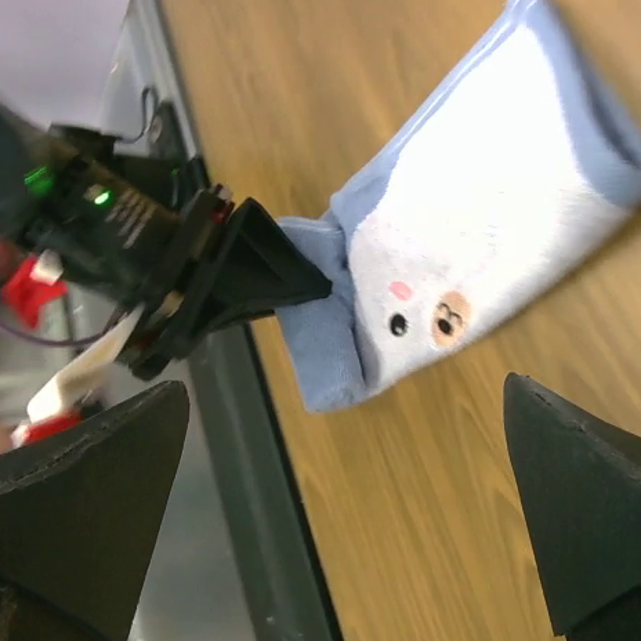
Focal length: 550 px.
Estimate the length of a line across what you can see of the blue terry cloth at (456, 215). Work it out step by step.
Real size: about 22.7 cm
Edges: (297, 372), (598, 78)
Size in the image = sqrt((598 - 297)^2 + (372 - 78)^2) = 421 px
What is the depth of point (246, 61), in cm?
45.3
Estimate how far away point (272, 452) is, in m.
0.450
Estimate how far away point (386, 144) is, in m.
0.306
